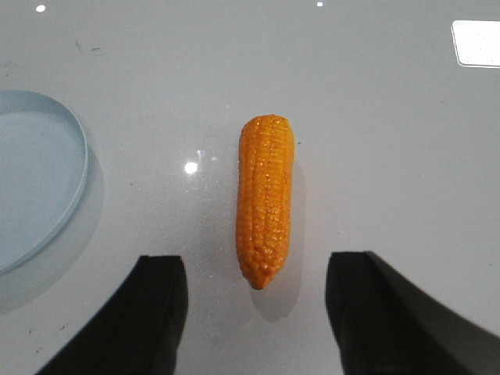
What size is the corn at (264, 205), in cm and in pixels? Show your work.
Actual size ≈ 13.2 cm
Endpoints: (261, 288), (268, 115)
Apparent size = sqrt((268 - 261)^2 + (288 - 115)^2) = 173 px
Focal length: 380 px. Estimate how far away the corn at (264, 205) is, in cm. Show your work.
Depth = focal length * actual size / apparent size = 380 * 13.2 / 173 = 29.0 cm
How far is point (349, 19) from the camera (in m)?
0.412
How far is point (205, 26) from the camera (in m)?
0.418
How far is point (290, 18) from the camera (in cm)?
41.8
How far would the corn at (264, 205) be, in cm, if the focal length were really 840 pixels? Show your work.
Depth = focal length * actual size / apparent size = 840 * 13.2 / 173 = 64.1 cm
